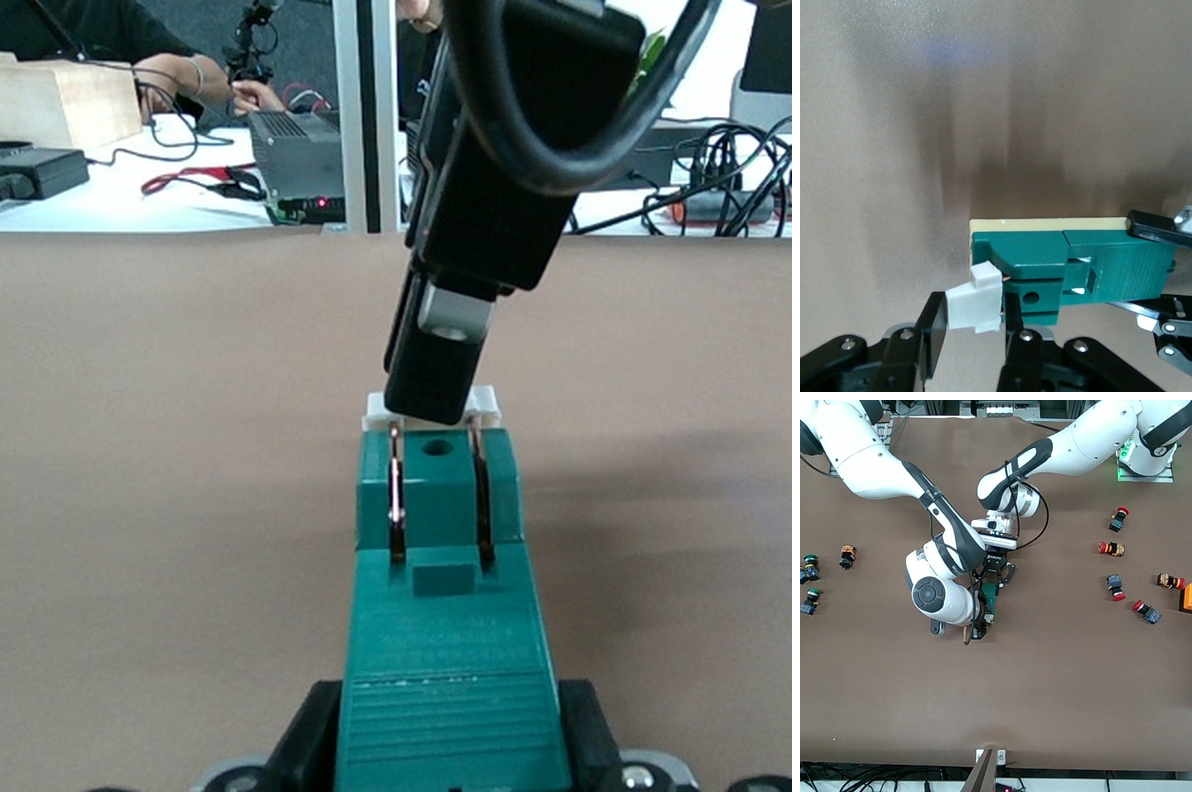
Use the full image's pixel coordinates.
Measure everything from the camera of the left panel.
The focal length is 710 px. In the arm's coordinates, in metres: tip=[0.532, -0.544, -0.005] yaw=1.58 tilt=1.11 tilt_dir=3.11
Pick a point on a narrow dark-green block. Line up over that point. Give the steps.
Narrow dark-green block: pixel (451, 634)
Going straight down, the gripper lands at: (455, 717)
Offset right in the image ≈ -0.001 m
Offset up in the image ≈ -0.002 m
Image right, in the arm's axes = (cos(yaw), sin(yaw)) = (cos(1.58), sin(1.58)) = (-0.009, 1.000)
Image up, in the arm's axes = (-sin(yaw), cos(yaw)) = (-1.000, -0.009)
Move = offset right * image right + offset up * image up = -0.001 * (-0.009, 1.000) + (-0.002) * (-1.000, -0.009) = (0.002, -0.001) m
Target = tip + move = (0.532, -0.544) + (0.002, -0.001) = (0.534, -0.545) m
Distance to move = sqrt(0.002^2 + (-0.001)^2) = 0.002 m
Lined up before the move (within 0.02 m)? 0.002 < 0.02, so yes
